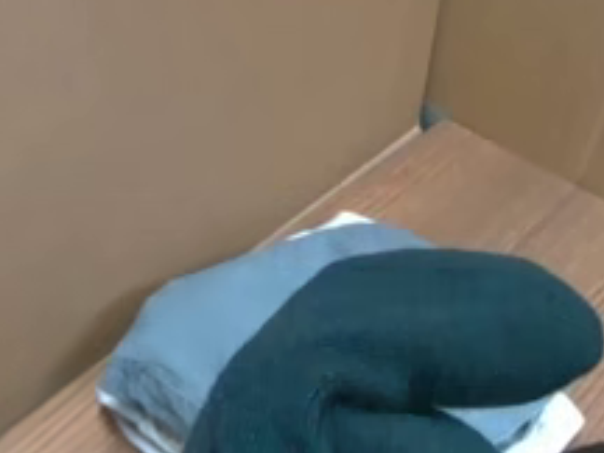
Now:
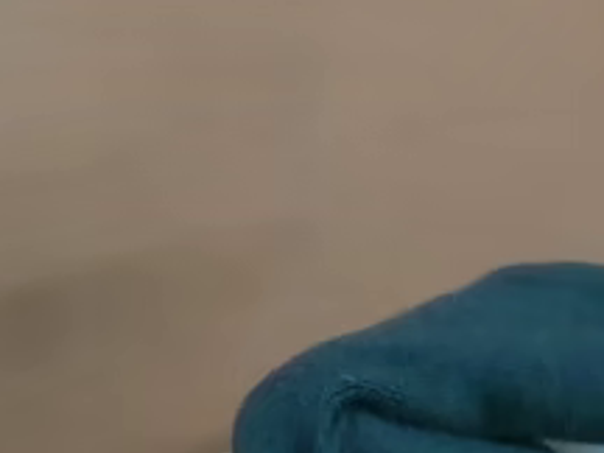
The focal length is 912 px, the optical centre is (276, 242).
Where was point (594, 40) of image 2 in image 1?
[64, 11]
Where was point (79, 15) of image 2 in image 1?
out of view
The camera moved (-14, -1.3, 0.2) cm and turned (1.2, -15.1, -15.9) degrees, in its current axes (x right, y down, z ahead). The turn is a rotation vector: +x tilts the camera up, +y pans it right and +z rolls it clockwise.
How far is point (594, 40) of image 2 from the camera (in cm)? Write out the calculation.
Match in image 1: (64, 11)
Lens distortion: small
Without the rotation = (64, 11) rotated by (-1.2, 15.1, 15.9) degrees = (372, 19)
Disparity in x = 372 - 594 = -222 px
Pixels from centre = 372 - 276 = 96 px
Depth = (focal length * move right - pixels from centre * move ahead) / disparity = (912 * (-14) - 96 * 0.2) / (-222) = (-12768 - 19.2) / (-222) = -12787.2 / (-222) = 57.6 cm
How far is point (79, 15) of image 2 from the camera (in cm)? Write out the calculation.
Match in image 1: out of view, so can't triangulate
Depth: about 38.3 cm
